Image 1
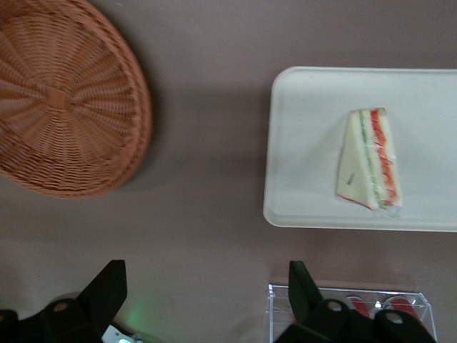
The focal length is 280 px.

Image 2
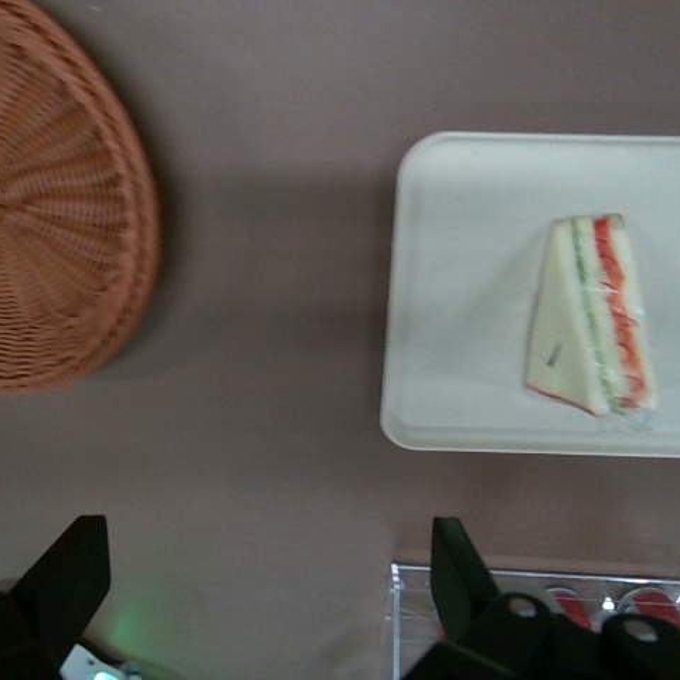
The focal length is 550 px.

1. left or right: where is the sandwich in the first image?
right
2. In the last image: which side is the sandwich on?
right
